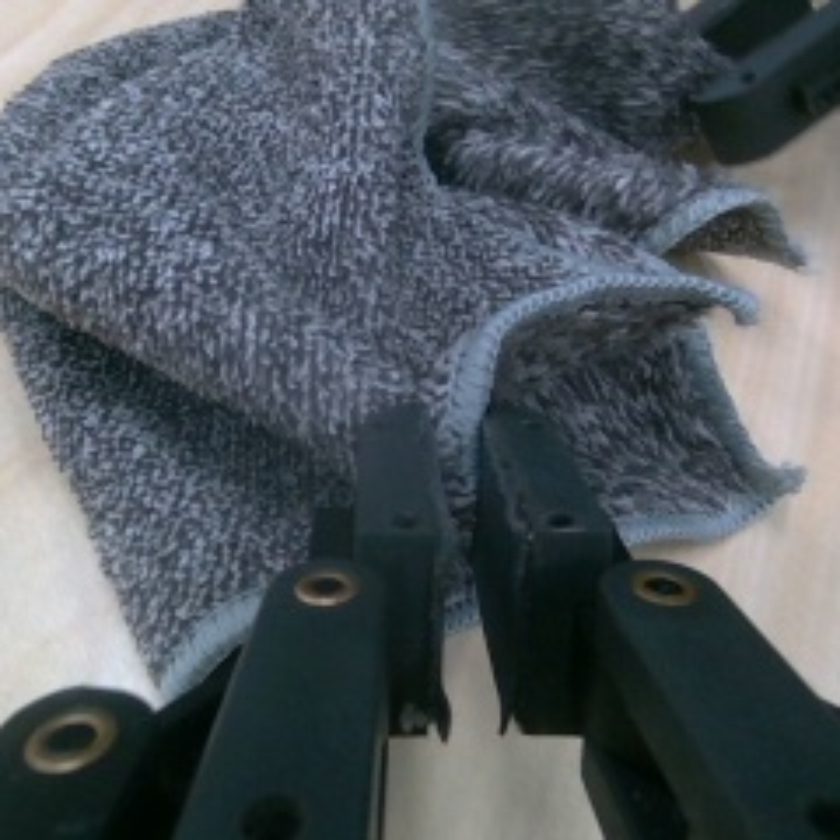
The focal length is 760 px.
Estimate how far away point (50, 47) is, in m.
0.205
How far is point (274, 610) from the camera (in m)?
0.070
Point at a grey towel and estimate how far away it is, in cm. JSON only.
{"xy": [330, 208], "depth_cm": 13.9}
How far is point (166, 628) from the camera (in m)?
0.096
